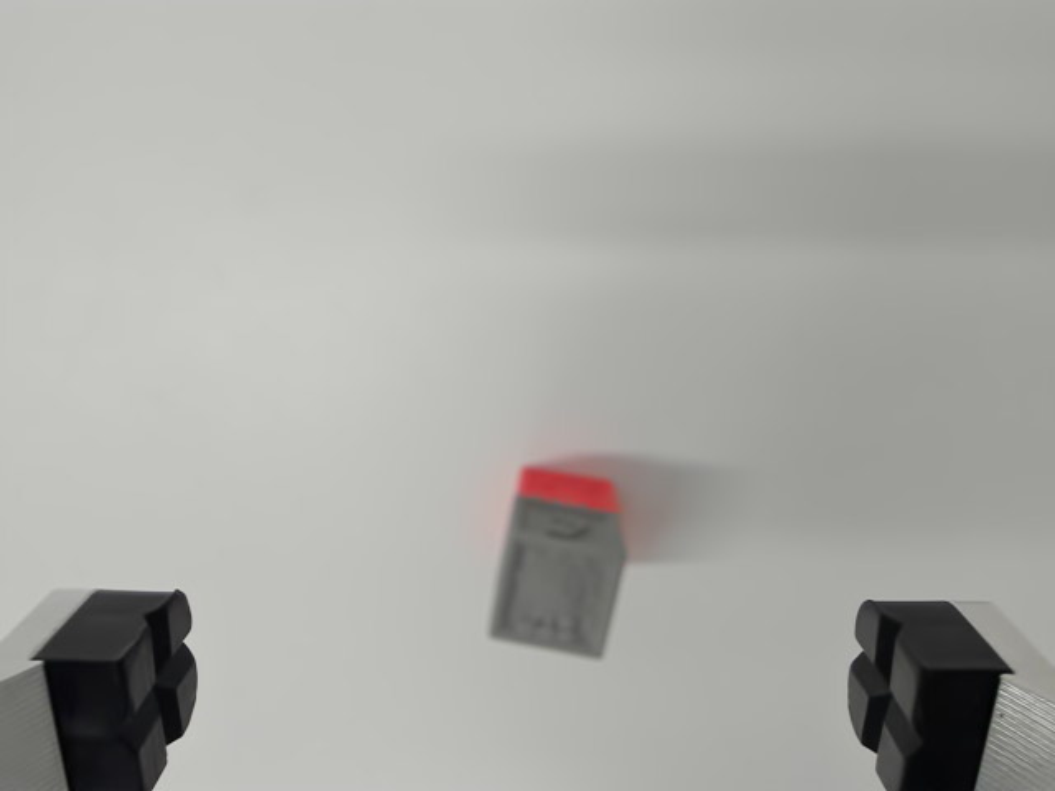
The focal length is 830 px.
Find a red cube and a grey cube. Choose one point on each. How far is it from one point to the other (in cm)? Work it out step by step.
Red cube: at (569, 486), depth ≈ 46.4 cm
Grey cube: at (559, 580), depth ≈ 38.3 cm
Difference across the image ≈ 3.5 cm
Depth difference = 46.4 - 38.3 = 8.1 cm
Distance = √(difference across the image² + depth difference²) = √(3.5² + 8.1²) = 8.8 cm
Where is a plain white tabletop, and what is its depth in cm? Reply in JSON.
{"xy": [328, 248], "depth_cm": 45.9}
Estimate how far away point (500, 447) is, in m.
0.479
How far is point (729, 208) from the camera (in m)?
0.451
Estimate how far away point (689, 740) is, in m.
0.512
